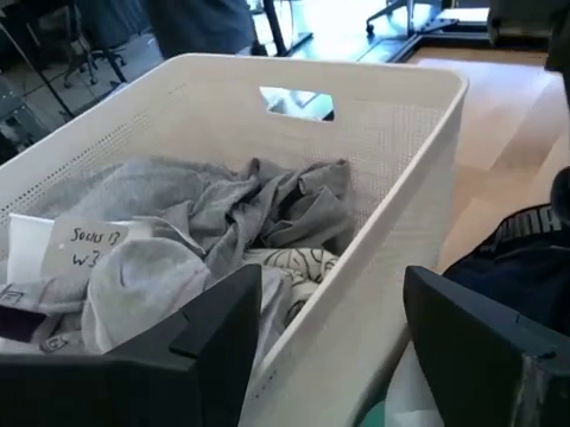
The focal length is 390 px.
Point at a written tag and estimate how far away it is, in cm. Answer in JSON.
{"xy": [83, 237], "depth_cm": 21.7}
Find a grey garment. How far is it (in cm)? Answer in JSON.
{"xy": [267, 206], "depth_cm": 33.1}
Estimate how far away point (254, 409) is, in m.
0.13
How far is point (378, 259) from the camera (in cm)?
18.3
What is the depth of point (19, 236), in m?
0.23
